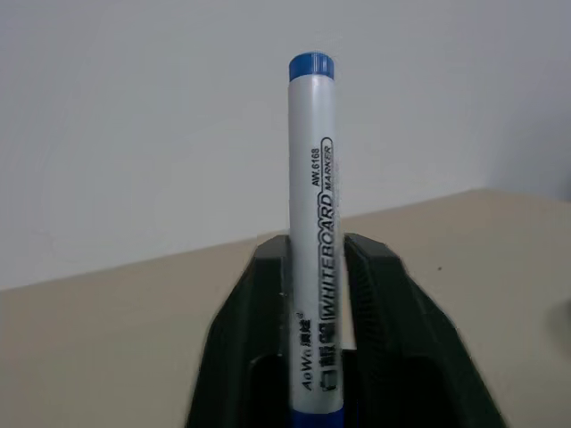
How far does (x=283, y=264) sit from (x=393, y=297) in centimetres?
2.4

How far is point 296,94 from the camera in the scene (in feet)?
0.315

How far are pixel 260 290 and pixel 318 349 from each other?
1.10 inches

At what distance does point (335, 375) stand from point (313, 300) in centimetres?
1.9

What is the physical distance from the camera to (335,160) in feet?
0.316

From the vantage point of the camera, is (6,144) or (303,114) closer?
(303,114)

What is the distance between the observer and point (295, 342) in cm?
8.7

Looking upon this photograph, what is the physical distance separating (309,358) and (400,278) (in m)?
0.032

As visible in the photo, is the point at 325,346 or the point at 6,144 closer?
the point at 325,346

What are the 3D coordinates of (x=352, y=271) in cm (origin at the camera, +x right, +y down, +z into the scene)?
(1.5, 1.2, 8.0)

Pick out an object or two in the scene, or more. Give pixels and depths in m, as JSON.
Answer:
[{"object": "blue-capped marker", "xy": [315, 240], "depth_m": 0.093}]

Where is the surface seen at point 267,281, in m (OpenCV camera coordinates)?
(-0.004, 0.013, 0.071)

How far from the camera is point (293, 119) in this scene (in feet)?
0.318

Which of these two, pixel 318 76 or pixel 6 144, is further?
pixel 6 144

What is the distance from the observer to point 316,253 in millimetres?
92

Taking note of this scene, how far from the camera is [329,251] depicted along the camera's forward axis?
9.3 cm

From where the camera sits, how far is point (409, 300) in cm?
6.6

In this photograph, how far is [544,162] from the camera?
2.805 feet
